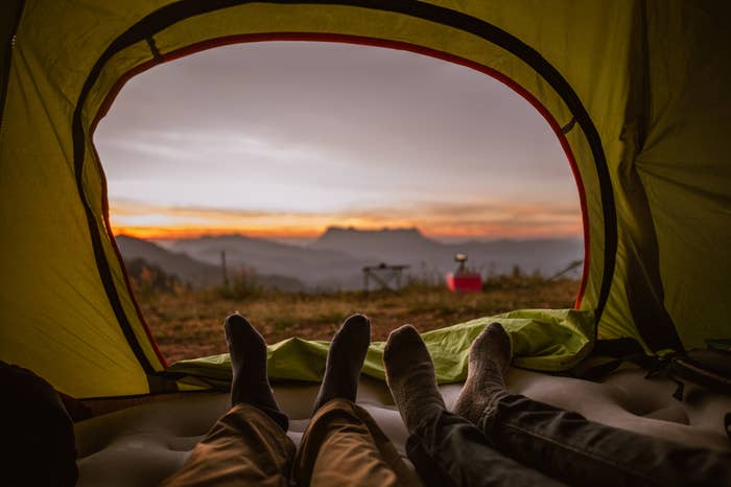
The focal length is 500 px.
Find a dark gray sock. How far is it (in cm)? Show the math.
Pixel: (250, 368)
Edges: (232, 315), (283, 428)
Size in pixels = sqrt((283 - 232)^2 + (428 - 315)^2) = 124 px
Actual size ≈ 25.0 cm
Depth = focal length * actual size / size in pixels = 500 * 25.0 / 124 = 100.8 cm
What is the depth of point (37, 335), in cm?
104.0
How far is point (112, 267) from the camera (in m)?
1.095
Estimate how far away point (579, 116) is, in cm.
113.5
